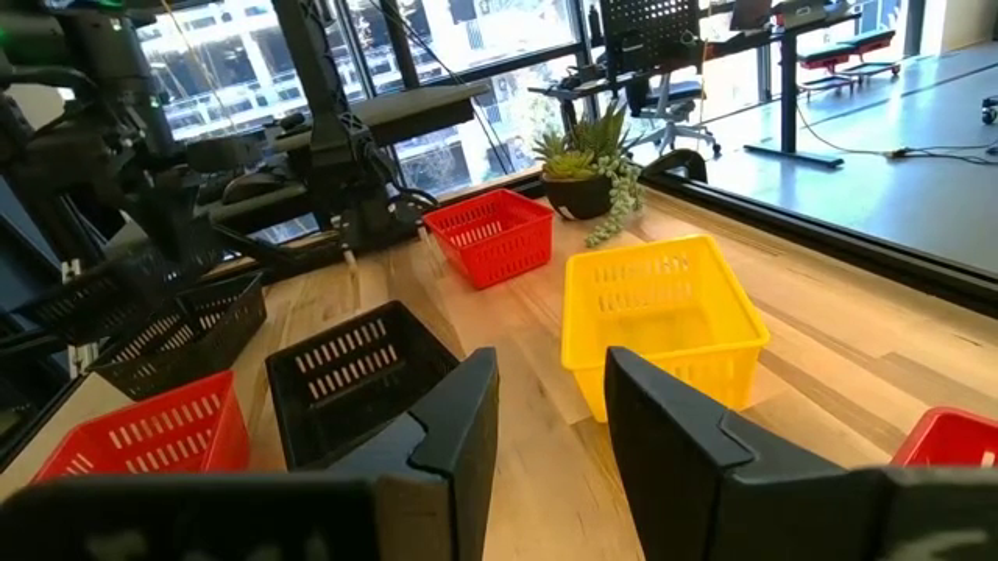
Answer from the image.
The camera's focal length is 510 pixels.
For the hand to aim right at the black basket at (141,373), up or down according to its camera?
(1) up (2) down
2
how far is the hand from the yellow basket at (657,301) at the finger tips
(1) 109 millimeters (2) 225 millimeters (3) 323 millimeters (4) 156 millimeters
3
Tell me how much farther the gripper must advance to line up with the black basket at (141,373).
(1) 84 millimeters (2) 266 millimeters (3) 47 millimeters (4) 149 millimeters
2
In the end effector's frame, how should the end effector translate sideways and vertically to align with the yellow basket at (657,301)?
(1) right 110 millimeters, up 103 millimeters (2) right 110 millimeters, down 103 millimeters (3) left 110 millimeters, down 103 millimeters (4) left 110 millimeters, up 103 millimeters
2
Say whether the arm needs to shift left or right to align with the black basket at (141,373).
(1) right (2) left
2
